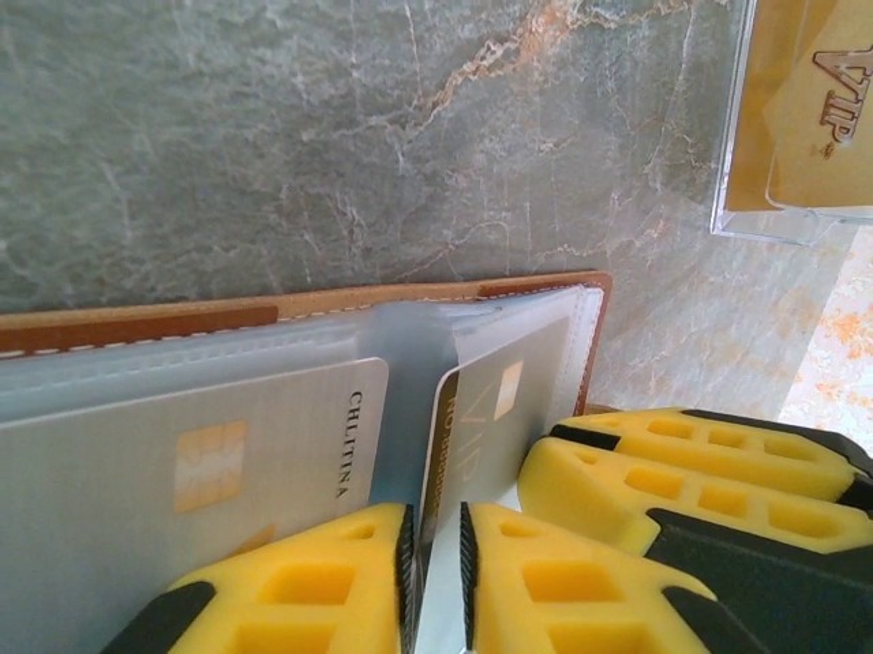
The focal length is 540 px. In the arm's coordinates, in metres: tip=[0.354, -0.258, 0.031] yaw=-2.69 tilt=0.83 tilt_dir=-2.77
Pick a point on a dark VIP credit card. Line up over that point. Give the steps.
Dark VIP credit card: at (480, 416)
Spot straight below the gripper: (430, 521)
Error right in the picture ~ 0.015 m
Error up in the picture ~ 0.014 m
Picture right, in the arm's axes = (cos(yaw), sin(yaw)) = (cos(-2.69), sin(-2.69)) = (-0.900, -0.436)
Picture up, in the arm's axes = (-sin(yaw), cos(yaw)) = (0.436, -0.900)
Move = error right * picture right + error up * picture up = 0.015 * (-0.900, -0.436) + 0.014 * (0.436, -0.900) = (-0.007, -0.019) m
Target = tip + move = (0.354, -0.258) + (-0.007, -0.019) = (0.347, -0.277) m
Length of the move = sqrt((-0.007)**2 + (-0.019)**2) = 0.02025 m
Lined up before the move (within 0.02 m)? 0.02025 >= 0.02, so no
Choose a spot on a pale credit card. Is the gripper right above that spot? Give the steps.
Pale credit card: at (203, 463)
Spot straight below the gripper: (430, 521)
Error right in the picture ~ -0.031 m
Error up in the picture ~ 0.032 m
Picture right, in the arm's axes = (cos(yaw), sin(yaw)) = (cos(-2.69), sin(-2.69)) = (-0.900, -0.436)
Picture up, in the arm's axes = (-sin(yaw), cos(yaw)) = (0.436, -0.900)
Move = error right * picture right + error up * picture up = -0.031 * (-0.900, -0.436) + 0.032 * (0.436, -0.900) = (0.042, -0.015) m
Target = tip + move = (0.354, -0.258) + (0.042, -0.015) = (0.396, -0.273) m
Length of the move = sqrt(0.042**2 + (-0.015)**2) = 0.045 m
Lined up (within 0.02 m)? 0.045 >= 0.02, so no
